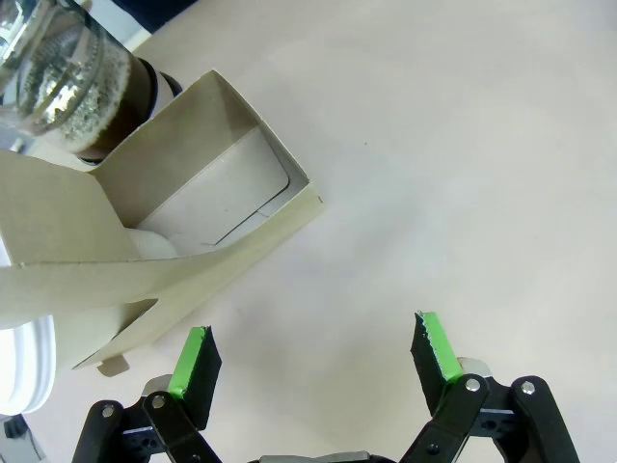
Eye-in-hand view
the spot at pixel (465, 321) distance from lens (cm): 22.7
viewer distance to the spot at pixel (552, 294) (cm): 21.7
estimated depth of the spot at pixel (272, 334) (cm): 24.6
